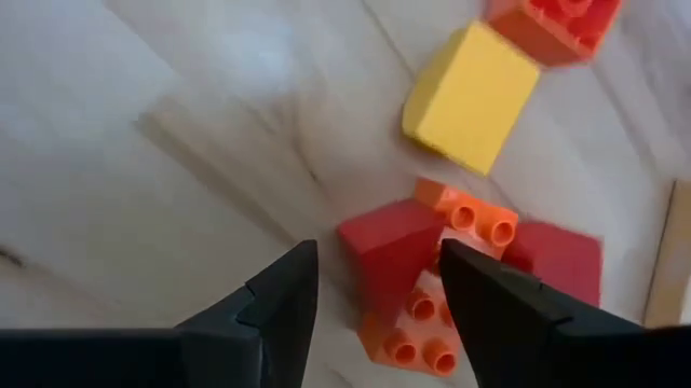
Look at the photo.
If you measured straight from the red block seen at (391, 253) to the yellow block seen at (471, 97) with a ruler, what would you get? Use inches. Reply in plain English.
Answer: Straight-line distance, the red block seen at (391, 253) to the yellow block seen at (471, 97): 2.1 inches.
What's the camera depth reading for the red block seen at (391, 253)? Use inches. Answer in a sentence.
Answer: The range from the camera to the red block seen at (391, 253) is 4.1 inches.
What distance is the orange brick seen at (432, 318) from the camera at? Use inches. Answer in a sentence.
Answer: The orange brick seen at (432, 318) has a depth from the camera of 4.4 inches.
